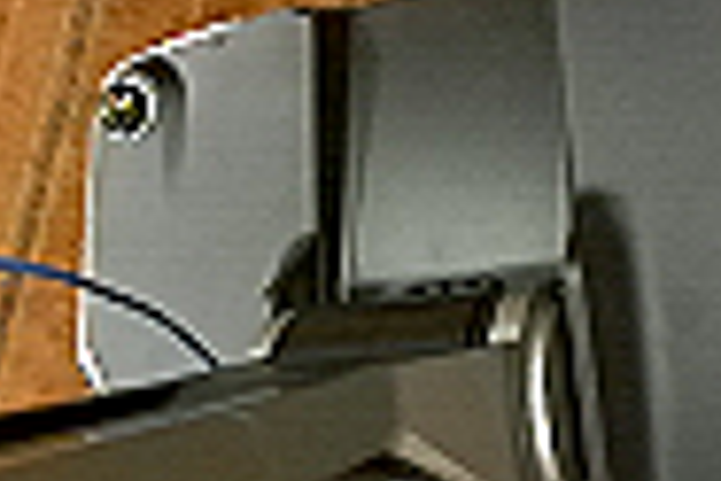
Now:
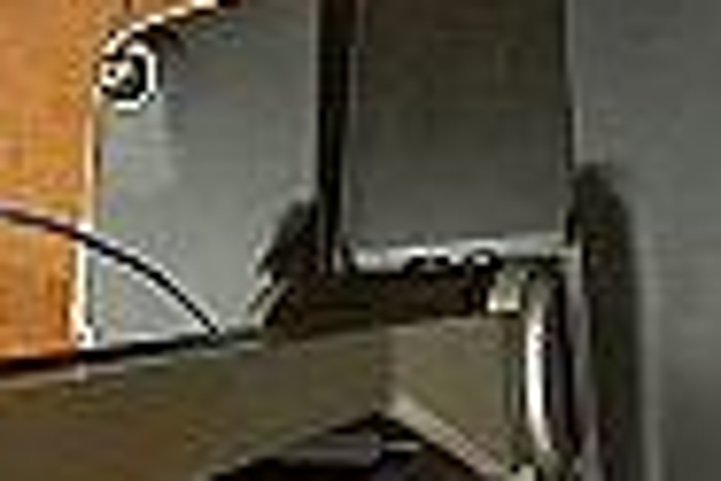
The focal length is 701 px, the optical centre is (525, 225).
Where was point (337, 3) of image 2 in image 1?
[330, 32]
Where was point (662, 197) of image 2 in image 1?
[662, 219]
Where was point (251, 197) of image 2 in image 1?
[252, 229]
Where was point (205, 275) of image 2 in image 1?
[207, 311]
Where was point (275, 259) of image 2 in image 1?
[276, 292]
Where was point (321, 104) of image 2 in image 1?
[319, 134]
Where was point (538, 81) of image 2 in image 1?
[534, 105]
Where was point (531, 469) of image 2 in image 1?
out of view
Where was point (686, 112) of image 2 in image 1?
[682, 134]
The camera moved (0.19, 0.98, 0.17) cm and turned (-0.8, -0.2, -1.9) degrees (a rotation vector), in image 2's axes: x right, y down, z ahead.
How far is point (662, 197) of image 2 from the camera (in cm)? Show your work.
Match in image 1: (662, 219)
Lens distortion: small
With the camera's turn undone = (662, 219) rotated by (0.8, 0.2, 1.9) degrees = (665, 214)
Parallax in y = 214 - 197 = 17 px
Pixels from centre = 214 - 225 = -11 px
Depth = (focal length · move down - pixels from centre · move ahead) / parallax = (701 · 0.98 - (-11) · 0.17) / 17 = (686.98 - (-1.87)) / 17 = 688.85 / 17 = 40.5 cm
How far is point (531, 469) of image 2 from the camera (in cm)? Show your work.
Match in image 1: out of view, so can't triangulate
Estimated depth ≈ 32.9 cm
